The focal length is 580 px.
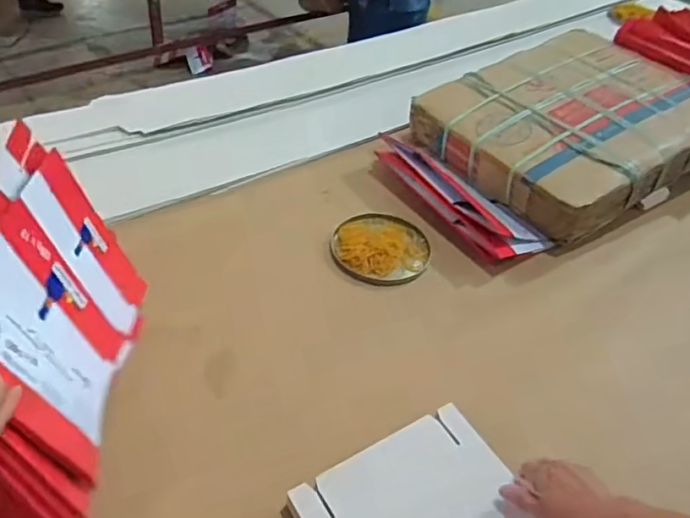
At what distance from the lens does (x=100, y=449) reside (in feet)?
2.20

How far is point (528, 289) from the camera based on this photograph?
126.4cm

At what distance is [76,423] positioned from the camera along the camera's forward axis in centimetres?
64.3

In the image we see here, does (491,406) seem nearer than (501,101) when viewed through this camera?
No

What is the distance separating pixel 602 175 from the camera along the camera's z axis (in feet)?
3.29

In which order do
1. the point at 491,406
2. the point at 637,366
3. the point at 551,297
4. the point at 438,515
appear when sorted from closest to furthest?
1. the point at 438,515
2. the point at 637,366
3. the point at 551,297
4. the point at 491,406

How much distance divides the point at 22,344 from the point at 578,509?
56.5cm

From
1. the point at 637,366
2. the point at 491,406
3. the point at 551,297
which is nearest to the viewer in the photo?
the point at 637,366

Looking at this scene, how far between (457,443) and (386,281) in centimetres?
32.5

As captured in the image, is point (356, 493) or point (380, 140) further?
point (380, 140)

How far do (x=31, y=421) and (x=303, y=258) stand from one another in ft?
1.63

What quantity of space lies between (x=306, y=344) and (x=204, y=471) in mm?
339

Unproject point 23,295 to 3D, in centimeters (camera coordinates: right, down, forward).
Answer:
(-33.3, 3.8, 60.1)

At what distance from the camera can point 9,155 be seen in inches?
23.77

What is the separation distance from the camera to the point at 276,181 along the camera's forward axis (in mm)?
1096

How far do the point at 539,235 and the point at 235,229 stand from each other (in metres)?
0.55

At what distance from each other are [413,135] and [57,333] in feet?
2.86

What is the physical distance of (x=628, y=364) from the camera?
1.12m

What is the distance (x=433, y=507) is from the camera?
636 mm

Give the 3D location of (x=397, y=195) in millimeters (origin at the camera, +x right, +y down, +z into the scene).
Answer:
(106, -126, 1160)

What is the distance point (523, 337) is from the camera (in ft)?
4.22

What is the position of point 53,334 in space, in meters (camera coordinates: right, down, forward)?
(-0.321, 0.083, 0.639)
